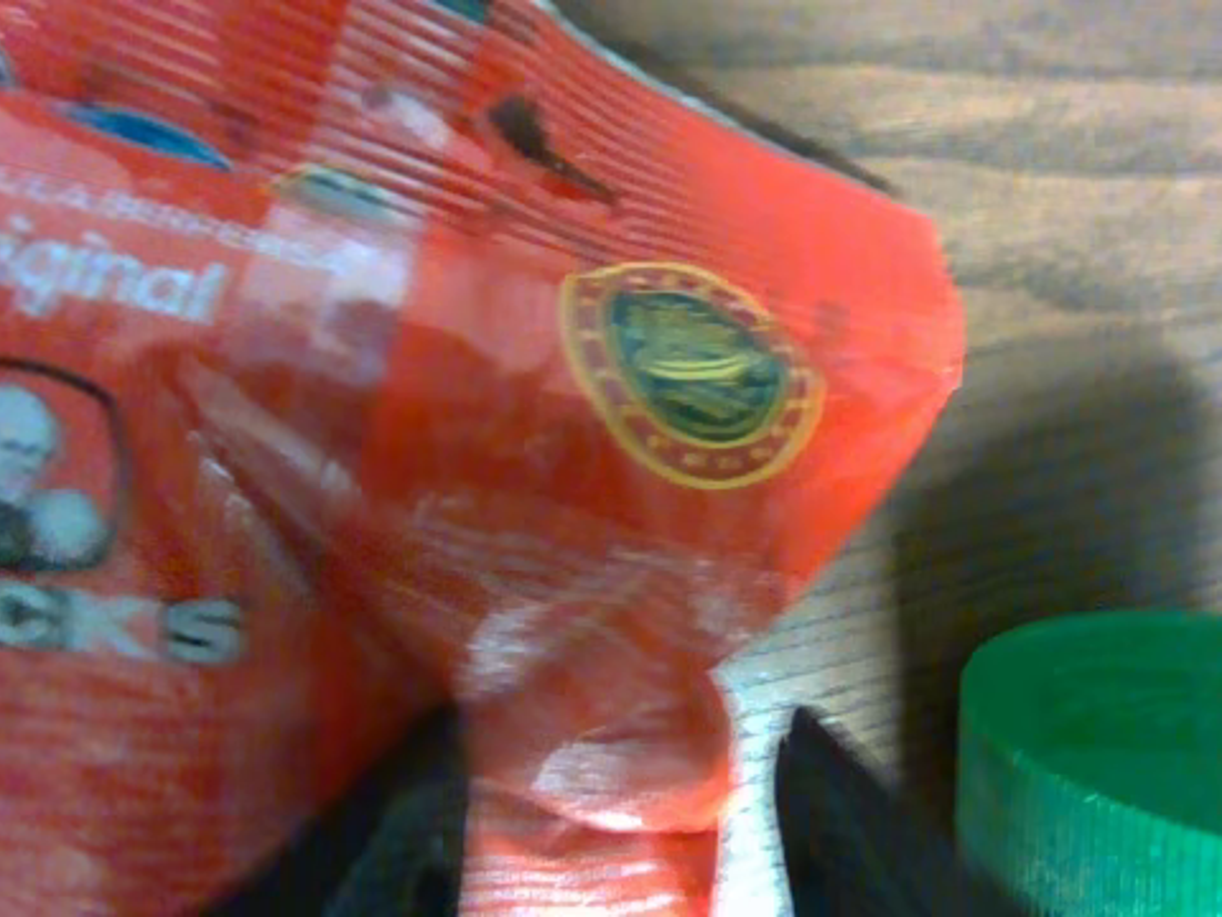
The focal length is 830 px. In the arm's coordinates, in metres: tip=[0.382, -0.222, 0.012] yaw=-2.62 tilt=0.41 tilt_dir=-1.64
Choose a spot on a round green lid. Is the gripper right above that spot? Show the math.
Round green lid: pixel (1192, 773)
Going straight down, the gripper lands at: (594, 734)
Gap right in the picture ≈ 0.058 m
Gap up in the picture ≈ 0.002 m
Picture right, in the arm's axes = (cos(yaw), sin(yaw)) = (cos(-2.62), sin(-2.62)) = (-0.867, -0.498)
Picture up, in the arm's axes = (-sin(yaw), cos(yaw)) = (0.498, -0.867)
Move = gap right × picture right + gap up × picture up = 0.058 × (-0.867, -0.498) + 0.002 × (0.498, -0.867) = (-0.049, -0.031) m
Goal = tip + move = (0.382, -0.222) + (-0.049, -0.031) = (0.333, -0.253) m
Distance to move = √((-0.049)² + (-0.031)²) = 0.058 m
Lined up (within 0.02 m)? 0.058 ≥ 0.02, so no
